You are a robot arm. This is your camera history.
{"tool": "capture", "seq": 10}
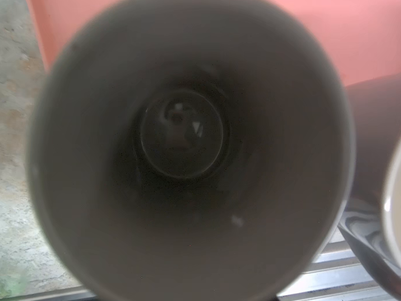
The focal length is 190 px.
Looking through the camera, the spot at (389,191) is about 2.7 inches away.
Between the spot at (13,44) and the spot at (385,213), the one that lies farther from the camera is the spot at (13,44).
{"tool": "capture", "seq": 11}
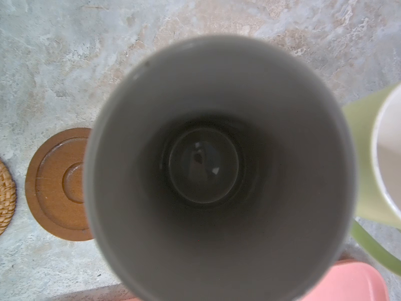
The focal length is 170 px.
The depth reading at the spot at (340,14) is 8.8 inches.
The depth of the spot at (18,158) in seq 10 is 5.9 inches.
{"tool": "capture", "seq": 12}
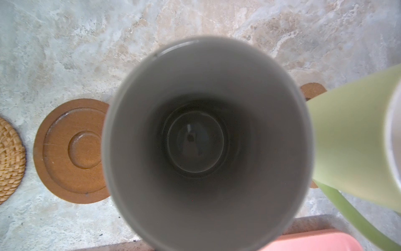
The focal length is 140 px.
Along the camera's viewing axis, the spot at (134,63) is 6.8 inches out.
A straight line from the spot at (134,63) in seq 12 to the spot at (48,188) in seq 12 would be 6.5 inches long.
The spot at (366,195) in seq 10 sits 3.1 inches from the camera.
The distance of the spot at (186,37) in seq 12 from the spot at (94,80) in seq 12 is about 4.9 inches.
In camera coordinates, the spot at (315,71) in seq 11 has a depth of 8.4 inches.
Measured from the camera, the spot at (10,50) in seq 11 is 7.7 inches away.
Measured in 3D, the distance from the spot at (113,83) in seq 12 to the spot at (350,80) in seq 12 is 12.1 inches.
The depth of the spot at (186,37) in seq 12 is 7.0 inches.
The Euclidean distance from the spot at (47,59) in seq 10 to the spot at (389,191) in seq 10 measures 8.0 inches.
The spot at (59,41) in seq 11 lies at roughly 7.9 inches from the camera.
